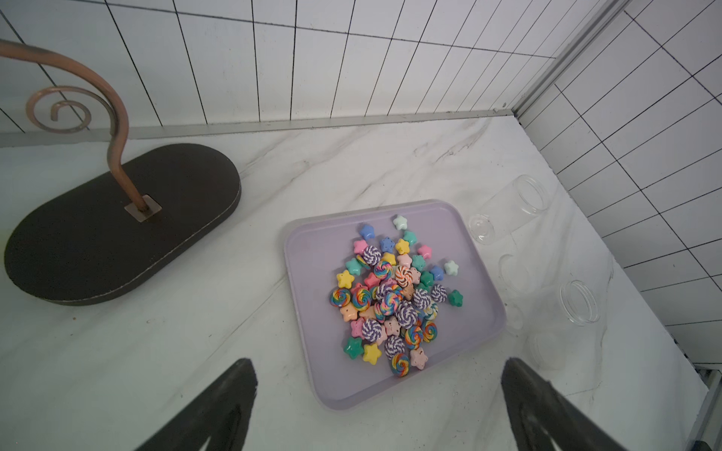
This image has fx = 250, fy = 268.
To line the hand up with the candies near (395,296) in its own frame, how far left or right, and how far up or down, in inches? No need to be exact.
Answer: right by 1 in / down by 5 in
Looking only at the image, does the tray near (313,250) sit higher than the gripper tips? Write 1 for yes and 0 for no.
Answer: 1
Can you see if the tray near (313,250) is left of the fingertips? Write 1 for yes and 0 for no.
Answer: 1
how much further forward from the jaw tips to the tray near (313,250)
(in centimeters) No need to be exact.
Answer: 23 cm
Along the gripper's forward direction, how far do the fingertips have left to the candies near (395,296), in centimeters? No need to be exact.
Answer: 19 cm
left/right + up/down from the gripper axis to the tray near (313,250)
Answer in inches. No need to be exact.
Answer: left by 3 in / down by 4 in
